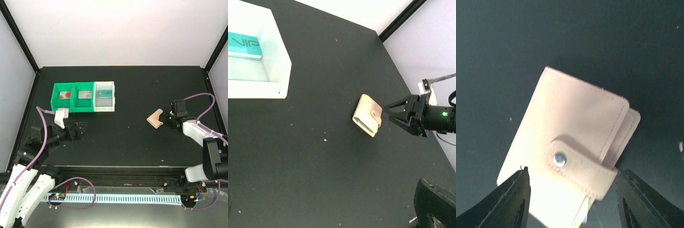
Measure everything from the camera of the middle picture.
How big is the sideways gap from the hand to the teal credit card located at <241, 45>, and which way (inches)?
left: 6.6 in
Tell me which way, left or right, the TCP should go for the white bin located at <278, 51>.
left
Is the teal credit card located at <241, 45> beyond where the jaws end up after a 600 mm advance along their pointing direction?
no
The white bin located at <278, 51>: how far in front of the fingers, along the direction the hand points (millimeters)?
321 mm
